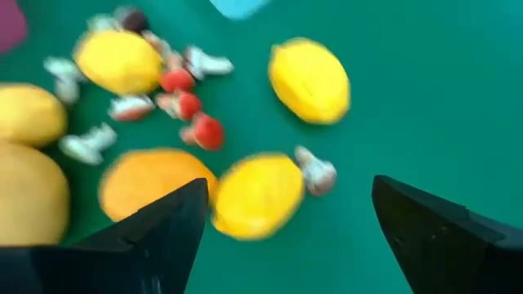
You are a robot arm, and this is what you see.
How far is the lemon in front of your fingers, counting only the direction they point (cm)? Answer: Approximately 6.8 cm.
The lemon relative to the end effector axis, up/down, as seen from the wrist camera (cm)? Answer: Down by 4.1 cm.
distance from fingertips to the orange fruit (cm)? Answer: Approximately 12.0 cm.
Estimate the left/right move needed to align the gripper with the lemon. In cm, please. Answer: Left by 1.3 cm.
